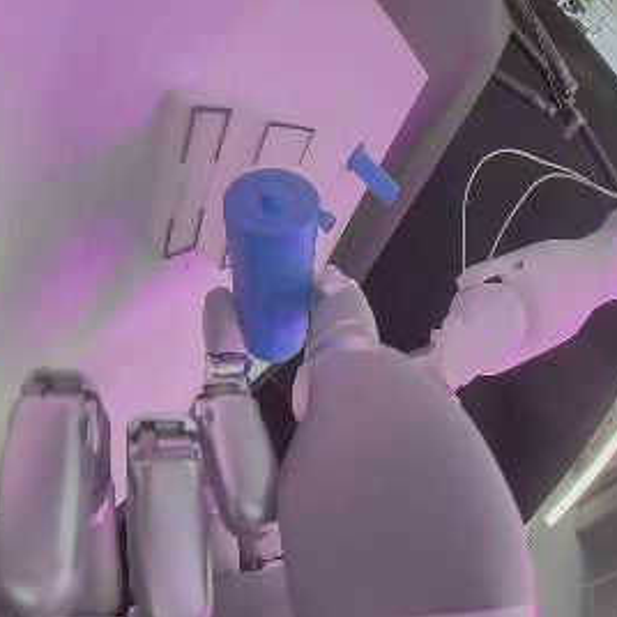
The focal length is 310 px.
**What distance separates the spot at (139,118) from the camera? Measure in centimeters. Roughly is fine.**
9

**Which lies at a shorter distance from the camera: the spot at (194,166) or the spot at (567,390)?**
spot at (194,166)

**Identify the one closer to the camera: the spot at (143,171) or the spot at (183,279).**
spot at (143,171)

